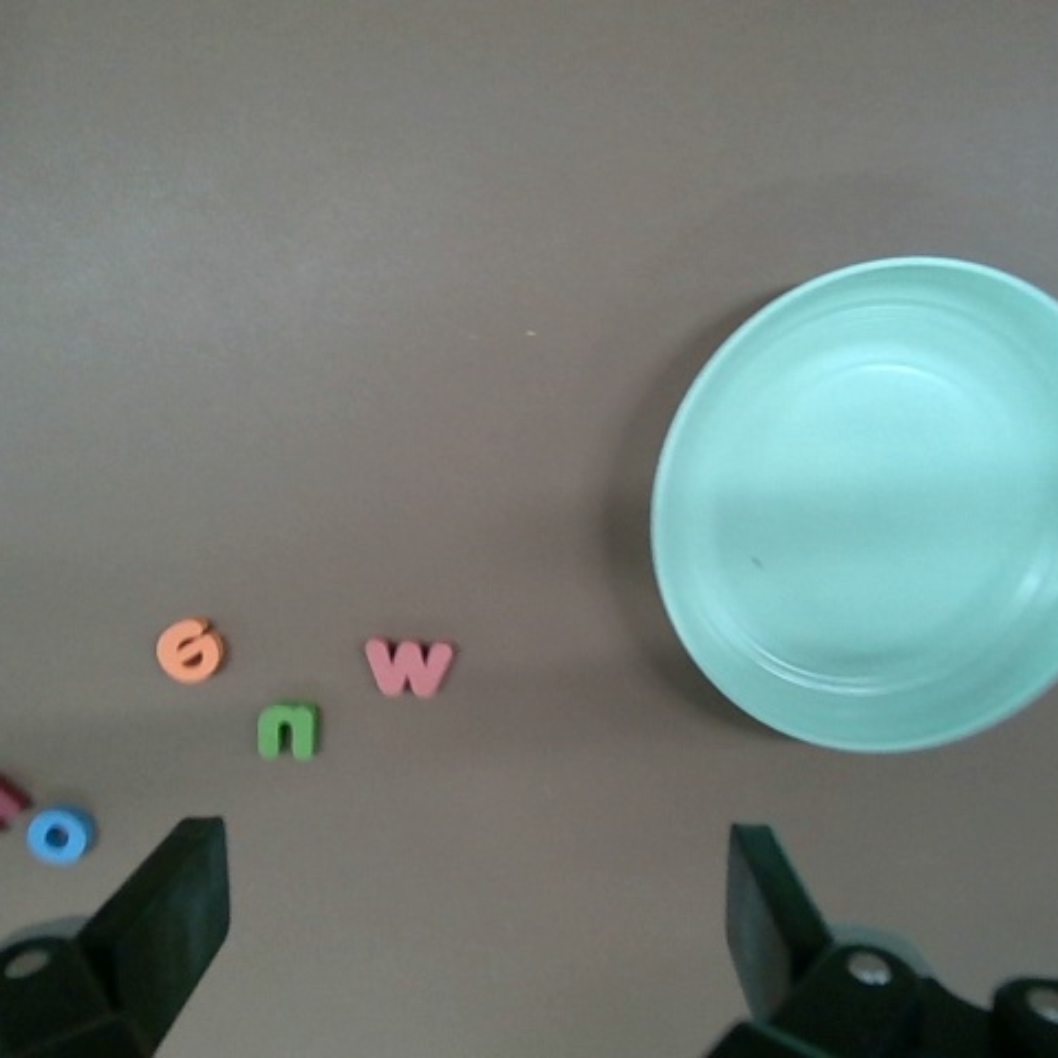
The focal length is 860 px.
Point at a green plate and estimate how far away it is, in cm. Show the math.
Pixel: (900, 483)
Endpoints: (898, 258), (898, 750)
Span in pixels = 750 - 258 = 492 px
Real span ≈ 20.0 cm
Distance from the camera = focal length × real span / span in pixels = 860 × 20.0 / 492 = 35.0 cm
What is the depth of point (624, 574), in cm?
36.4
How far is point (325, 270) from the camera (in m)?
0.34
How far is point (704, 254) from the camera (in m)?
0.34
